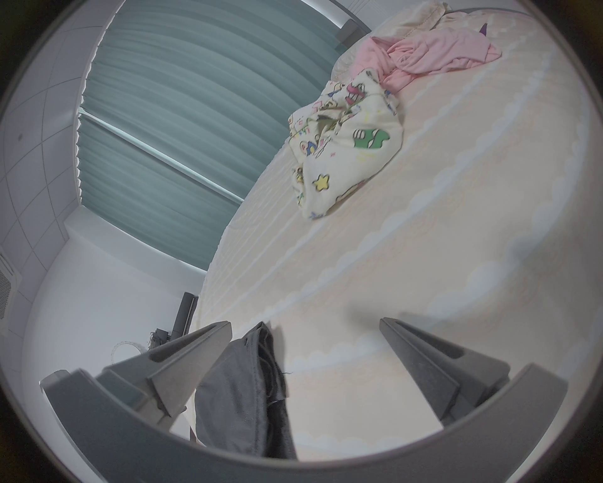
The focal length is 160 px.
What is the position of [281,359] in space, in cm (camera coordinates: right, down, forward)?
(-2.2, 13.7, 16.5)

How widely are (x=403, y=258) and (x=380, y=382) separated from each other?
90 mm

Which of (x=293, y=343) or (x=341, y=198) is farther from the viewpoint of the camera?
(x=341, y=198)

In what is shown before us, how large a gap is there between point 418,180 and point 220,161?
1666 millimetres

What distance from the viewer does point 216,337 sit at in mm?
73

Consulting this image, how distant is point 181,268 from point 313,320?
278.4 cm

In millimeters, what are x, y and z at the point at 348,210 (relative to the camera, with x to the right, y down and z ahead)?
(56, -37, 186)

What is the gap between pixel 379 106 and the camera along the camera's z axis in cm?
15.2

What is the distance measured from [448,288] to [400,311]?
0.035 meters

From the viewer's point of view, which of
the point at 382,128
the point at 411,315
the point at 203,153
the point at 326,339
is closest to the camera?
the point at 411,315

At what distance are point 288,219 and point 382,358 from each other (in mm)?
273

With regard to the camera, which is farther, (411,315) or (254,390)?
(254,390)

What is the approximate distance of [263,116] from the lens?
112.8 cm

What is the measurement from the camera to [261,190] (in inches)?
31.23

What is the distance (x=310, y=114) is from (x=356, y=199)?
211mm

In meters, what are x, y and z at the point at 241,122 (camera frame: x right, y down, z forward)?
(-0.499, -1.011, 1.140)

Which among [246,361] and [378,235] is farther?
[246,361]

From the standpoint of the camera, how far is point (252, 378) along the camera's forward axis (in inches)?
5.75

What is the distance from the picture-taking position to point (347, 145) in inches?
7.01

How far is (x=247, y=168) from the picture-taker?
1.440 m

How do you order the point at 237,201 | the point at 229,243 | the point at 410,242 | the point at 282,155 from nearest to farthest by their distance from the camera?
the point at 410,242 < the point at 282,155 < the point at 229,243 < the point at 237,201

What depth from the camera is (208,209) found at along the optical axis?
172.0 cm

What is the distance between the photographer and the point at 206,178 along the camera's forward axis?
4.717 ft
